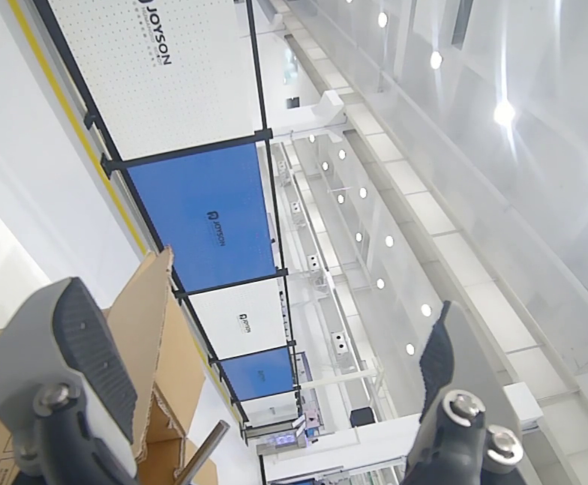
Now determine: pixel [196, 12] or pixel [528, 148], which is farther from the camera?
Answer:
Pixel [528, 148] is further.
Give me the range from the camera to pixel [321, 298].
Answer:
Maybe 32.3 ft.
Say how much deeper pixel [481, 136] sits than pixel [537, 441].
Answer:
Around 5.7 ft deeper.
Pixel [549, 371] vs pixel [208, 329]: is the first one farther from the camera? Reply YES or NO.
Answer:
YES
